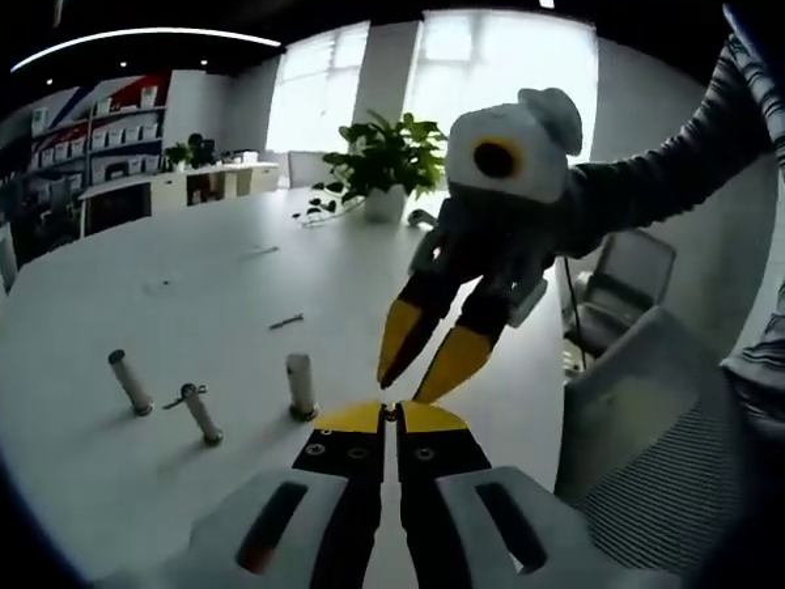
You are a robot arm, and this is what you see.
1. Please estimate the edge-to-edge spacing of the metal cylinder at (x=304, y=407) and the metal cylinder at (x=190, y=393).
0.068 metres
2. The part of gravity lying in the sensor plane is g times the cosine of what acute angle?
28°
